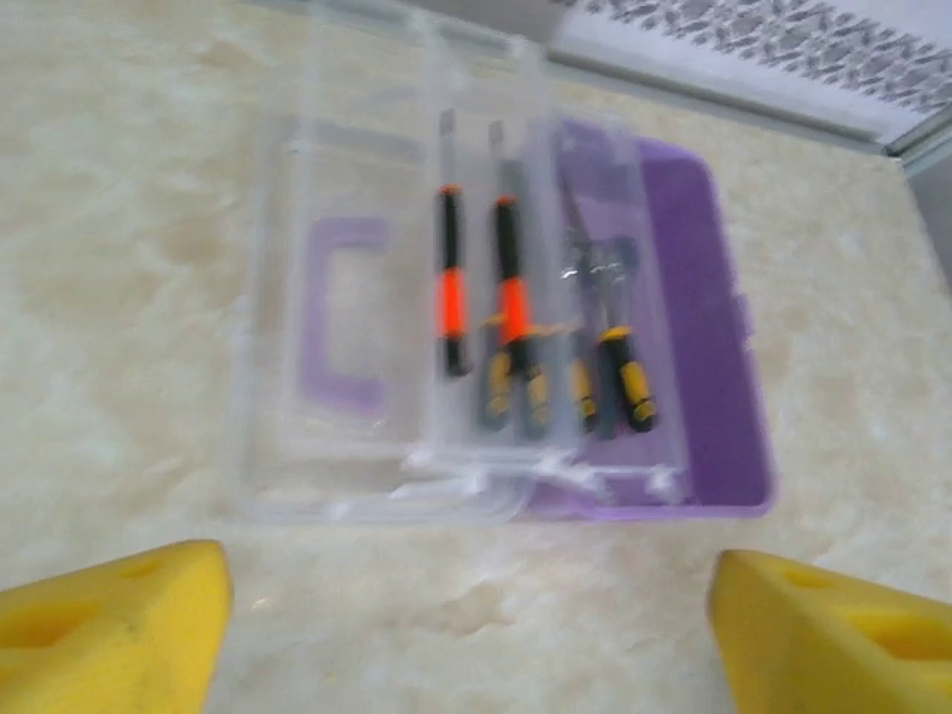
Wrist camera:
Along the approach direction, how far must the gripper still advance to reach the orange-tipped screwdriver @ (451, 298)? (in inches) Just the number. 7.0
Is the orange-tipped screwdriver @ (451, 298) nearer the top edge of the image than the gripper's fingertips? yes
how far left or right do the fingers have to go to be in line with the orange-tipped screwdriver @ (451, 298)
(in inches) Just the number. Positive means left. 0.3
